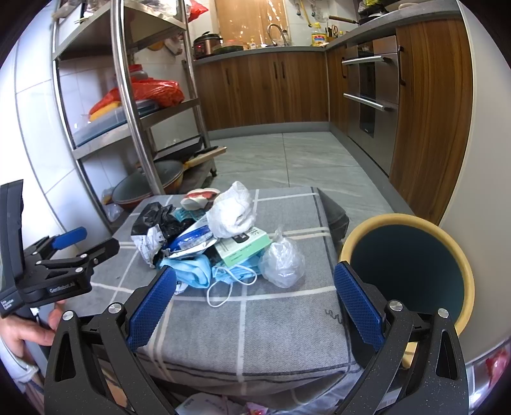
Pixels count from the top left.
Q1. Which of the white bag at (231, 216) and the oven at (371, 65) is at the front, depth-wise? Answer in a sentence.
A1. Of the oven at (371, 65) and the white bag at (231, 216), the one nearer the lens is the white bag.

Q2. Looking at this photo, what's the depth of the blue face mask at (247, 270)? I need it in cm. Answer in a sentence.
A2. Seen from the camera, the blue face mask at (247, 270) lies at a depth of 27.3 cm.

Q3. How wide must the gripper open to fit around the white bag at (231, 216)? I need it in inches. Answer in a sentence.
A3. The estimated width of the white bag at (231, 216) is 3.3 in.

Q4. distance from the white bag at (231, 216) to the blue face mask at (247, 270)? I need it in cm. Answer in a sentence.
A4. In the real scene, the white bag at (231, 216) and the blue face mask at (247, 270) are separated by 8.0 cm, point to point.

